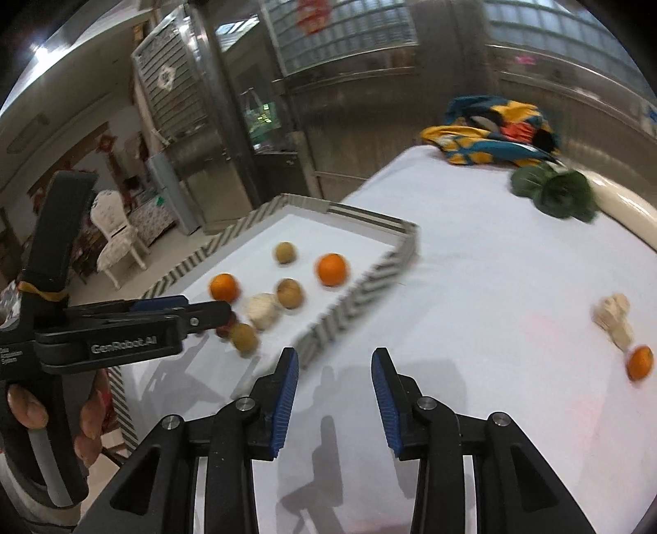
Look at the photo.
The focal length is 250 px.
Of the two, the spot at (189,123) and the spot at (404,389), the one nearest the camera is the spot at (404,389).
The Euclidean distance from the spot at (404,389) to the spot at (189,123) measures 2180 millimeters.
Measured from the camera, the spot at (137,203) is 3333 millimeters away.
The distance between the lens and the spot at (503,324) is 175 millimeters.
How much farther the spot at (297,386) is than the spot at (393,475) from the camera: 60 millimeters.
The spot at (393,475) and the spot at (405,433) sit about 94 millimeters from each other.
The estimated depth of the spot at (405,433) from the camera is 66 millimeters.
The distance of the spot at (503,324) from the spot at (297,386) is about 176 millimeters.
